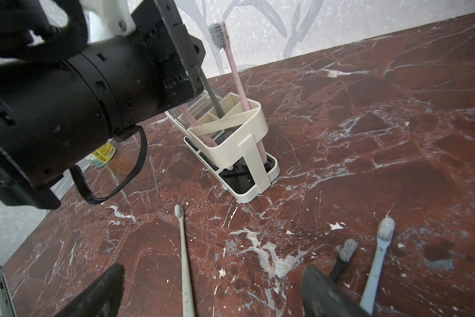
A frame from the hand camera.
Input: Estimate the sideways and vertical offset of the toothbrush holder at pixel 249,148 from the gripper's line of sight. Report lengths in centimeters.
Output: right by 4.5, up by 0.6
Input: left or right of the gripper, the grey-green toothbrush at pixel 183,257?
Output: left
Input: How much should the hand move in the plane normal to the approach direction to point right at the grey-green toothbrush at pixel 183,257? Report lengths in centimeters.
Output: left by 3.9, down by 13.7
